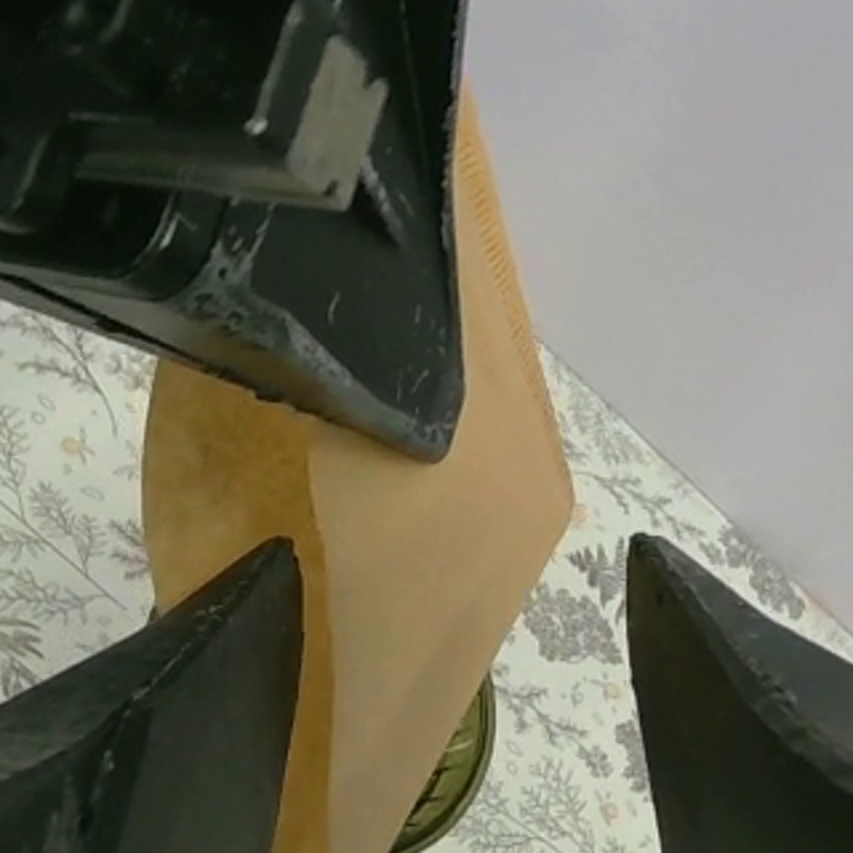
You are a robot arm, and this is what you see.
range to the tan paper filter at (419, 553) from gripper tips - 1in
